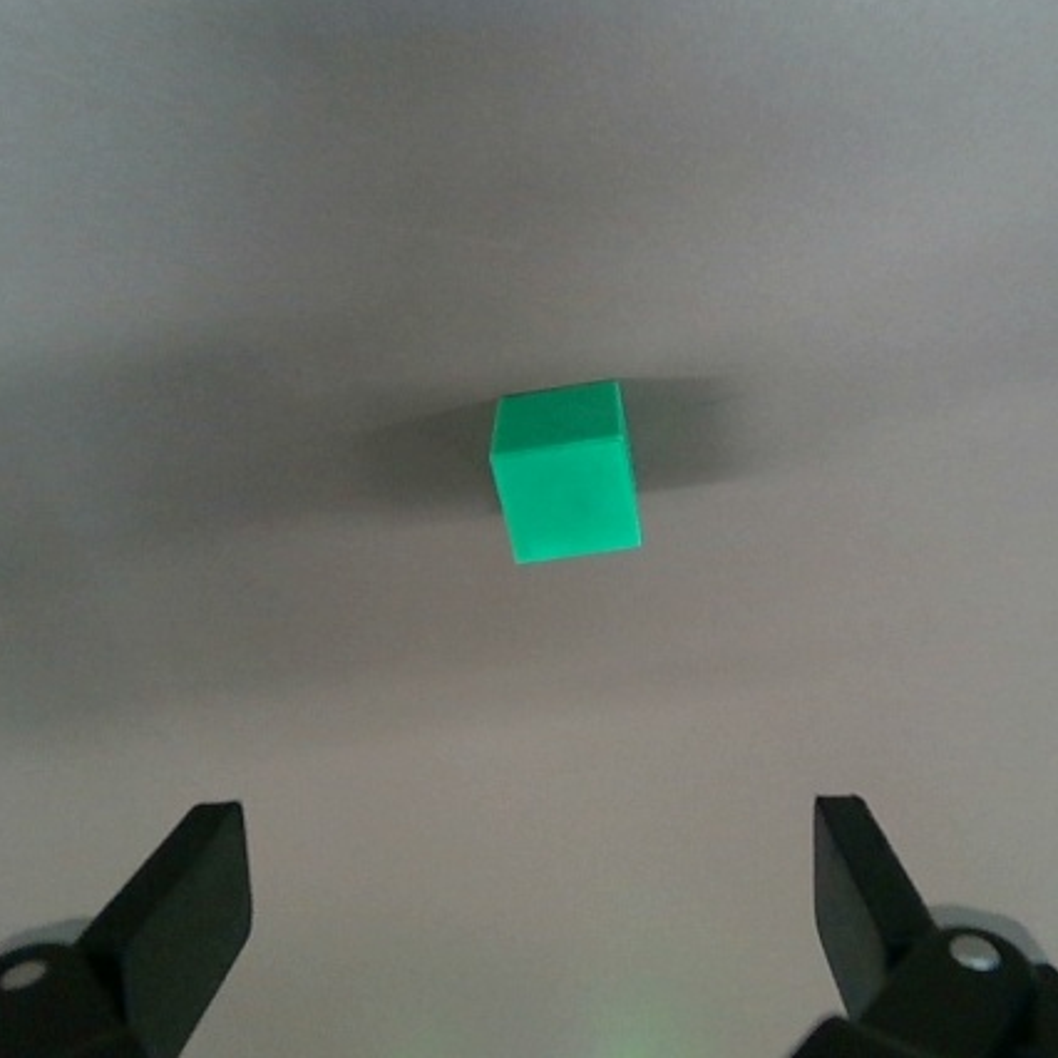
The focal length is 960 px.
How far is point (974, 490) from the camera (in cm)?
29.1
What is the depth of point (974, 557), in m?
0.30
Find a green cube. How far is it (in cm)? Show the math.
Location: (560, 443)
Opposite edges: (551, 391), (576, 556)
Span in the image = √((576 − 551)² + (556 − 391)²) = 167 px
Real span ≈ 4.7 cm
Depth = focal length × real span ÷ span in the image = 960 × 4.7 ÷ 167 = 27.0 cm
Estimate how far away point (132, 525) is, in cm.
29.8
